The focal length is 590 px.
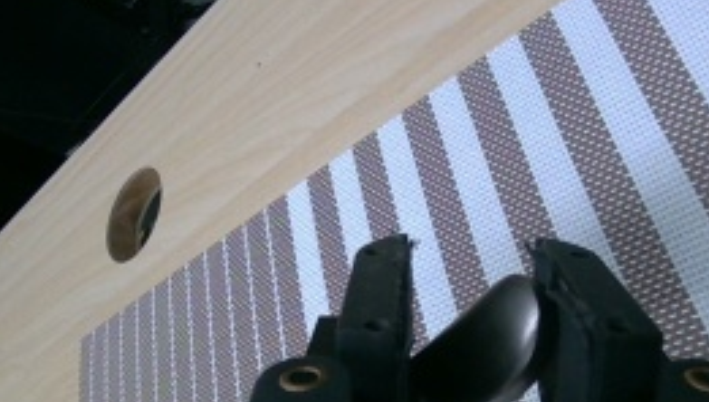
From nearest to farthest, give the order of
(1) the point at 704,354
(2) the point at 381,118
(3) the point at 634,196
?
(1) the point at 704,354 < (3) the point at 634,196 < (2) the point at 381,118

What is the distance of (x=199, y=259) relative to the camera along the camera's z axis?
0.255 meters

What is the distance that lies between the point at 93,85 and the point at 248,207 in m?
1.680

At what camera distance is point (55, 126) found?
1.745 meters

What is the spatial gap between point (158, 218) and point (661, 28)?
0.750 ft

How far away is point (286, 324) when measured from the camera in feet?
0.677

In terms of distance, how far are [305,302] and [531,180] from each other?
0.291 ft

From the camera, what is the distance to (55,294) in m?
0.342

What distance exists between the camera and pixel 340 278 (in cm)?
19.5

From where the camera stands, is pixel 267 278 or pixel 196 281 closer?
pixel 267 278

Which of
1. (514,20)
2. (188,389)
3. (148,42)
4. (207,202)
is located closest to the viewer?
(514,20)

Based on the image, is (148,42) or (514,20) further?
(148,42)

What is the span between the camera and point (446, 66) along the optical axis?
0.635 ft

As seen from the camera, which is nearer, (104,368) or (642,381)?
(642,381)

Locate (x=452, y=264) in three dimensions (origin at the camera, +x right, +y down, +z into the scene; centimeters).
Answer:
(2.8, 1.8, 16.7)

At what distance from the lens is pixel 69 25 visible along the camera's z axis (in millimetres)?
1594

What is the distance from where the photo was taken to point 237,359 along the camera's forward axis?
218 millimetres

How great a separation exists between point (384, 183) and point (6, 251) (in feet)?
1.069

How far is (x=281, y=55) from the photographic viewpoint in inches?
10.31

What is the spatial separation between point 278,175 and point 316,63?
0.155 ft

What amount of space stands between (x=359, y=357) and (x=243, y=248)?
0.546 ft

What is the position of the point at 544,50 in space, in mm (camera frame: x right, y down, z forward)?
(55, -44, 169)

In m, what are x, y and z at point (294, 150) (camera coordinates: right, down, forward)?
(-0.022, -0.019, 0.234)
